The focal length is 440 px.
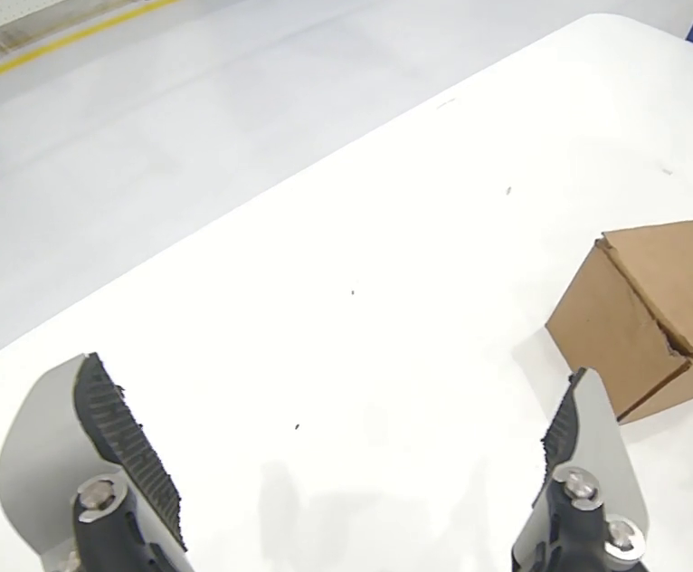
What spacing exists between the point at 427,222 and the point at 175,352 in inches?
8.70

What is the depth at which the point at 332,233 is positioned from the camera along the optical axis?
0.36 m

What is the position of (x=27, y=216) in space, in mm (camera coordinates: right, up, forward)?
(-1024, 223, 1449)

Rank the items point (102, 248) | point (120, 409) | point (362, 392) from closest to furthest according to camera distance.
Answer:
point (120, 409)
point (362, 392)
point (102, 248)

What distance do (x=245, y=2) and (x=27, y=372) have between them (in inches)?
103.75

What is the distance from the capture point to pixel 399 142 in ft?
1.46

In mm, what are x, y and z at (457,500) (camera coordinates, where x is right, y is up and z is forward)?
(62, -118, 224)

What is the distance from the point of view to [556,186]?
15.56 inches

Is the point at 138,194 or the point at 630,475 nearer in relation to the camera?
the point at 630,475

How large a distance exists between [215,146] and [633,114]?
1431mm

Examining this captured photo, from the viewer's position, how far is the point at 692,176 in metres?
0.40

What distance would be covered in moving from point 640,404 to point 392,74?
1935 mm

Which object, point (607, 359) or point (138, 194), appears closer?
point (607, 359)

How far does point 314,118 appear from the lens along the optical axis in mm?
1739

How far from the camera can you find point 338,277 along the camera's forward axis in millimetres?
334

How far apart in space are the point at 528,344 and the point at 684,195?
236 mm

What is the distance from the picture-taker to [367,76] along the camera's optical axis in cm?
191.7

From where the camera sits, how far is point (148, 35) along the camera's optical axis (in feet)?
7.35

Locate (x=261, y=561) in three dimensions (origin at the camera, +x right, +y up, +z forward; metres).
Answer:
(-0.045, -0.143, 0.207)

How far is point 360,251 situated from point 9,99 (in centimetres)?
226.2

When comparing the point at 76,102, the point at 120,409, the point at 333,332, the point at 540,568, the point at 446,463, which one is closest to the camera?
the point at 540,568

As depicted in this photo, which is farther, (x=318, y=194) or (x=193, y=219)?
(x=193, y=219)

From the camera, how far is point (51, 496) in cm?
7.0
